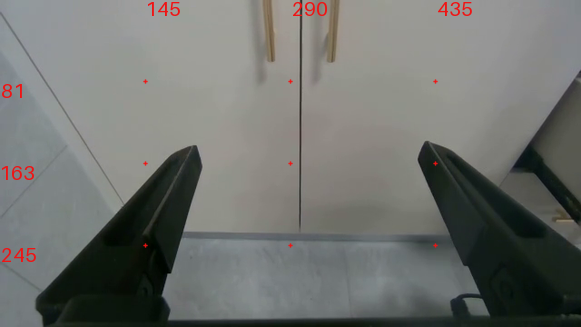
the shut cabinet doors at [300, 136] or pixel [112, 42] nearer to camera pixel [112, 42]
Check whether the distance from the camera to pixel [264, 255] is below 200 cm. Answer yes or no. Yes
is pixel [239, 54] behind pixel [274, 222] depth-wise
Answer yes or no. No
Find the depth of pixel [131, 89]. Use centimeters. 43.2
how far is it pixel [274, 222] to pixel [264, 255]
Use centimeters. 14.7
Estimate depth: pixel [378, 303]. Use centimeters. 66.9
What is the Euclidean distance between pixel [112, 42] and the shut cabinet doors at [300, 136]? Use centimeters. 28.6
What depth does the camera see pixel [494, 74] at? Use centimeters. 39.8
